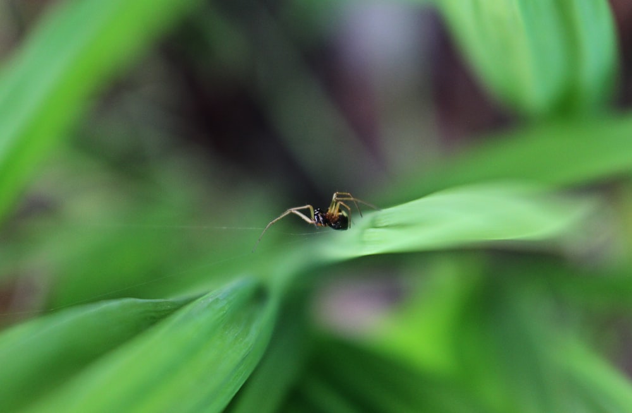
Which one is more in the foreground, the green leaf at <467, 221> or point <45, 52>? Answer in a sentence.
The green leaf at <467, 221> is nearer.
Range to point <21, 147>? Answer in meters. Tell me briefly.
0.077 meters or so.
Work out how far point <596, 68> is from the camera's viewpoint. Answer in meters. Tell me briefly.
Approximately 0.076 meters.
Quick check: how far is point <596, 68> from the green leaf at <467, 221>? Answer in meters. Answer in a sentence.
The distance is about 0.033 meters.
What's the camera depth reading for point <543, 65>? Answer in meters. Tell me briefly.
Maybe 0.075 meters.
